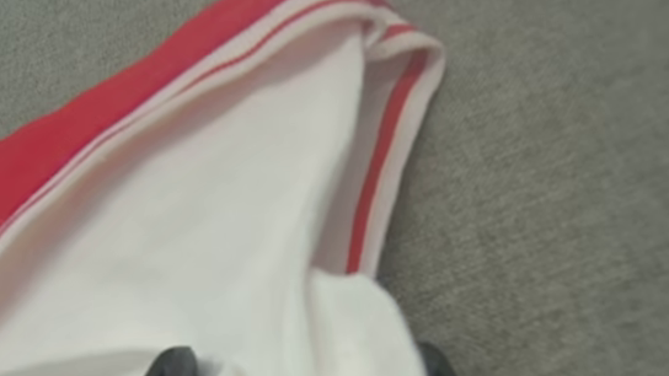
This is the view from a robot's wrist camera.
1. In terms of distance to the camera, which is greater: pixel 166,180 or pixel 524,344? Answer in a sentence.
Pixel 166,180 is more distant.
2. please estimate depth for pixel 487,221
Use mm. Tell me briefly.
95 millimetres, roughly.
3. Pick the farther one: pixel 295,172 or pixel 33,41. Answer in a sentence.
I think pixel 33,41.
